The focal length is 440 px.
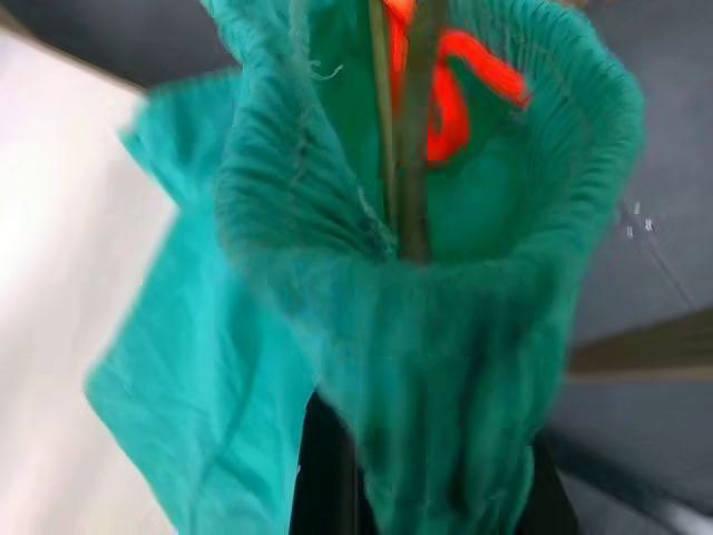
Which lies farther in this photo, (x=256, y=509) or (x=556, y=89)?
(x=256, y=509)

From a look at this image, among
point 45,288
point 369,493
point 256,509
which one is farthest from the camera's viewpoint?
point 45,288

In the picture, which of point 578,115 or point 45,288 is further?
point 45,288

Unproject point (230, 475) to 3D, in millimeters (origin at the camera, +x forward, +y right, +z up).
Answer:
(213, -61, -102)

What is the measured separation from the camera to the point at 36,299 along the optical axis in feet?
0.94

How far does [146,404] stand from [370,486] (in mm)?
202

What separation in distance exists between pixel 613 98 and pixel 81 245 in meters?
0.31

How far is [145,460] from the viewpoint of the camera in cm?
22.4

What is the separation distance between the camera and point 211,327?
0.749 feet

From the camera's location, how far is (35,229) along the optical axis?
301 mm

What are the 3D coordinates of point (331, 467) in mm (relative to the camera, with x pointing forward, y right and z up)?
(62, -3, -28)

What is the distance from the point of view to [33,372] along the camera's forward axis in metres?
0.27

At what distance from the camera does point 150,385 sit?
22.9 centimetres

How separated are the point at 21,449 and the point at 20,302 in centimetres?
9.3

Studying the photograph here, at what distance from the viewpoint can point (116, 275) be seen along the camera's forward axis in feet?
0.92

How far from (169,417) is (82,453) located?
77 millimetres

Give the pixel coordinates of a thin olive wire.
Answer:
(381, 122)

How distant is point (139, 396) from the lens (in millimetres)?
228
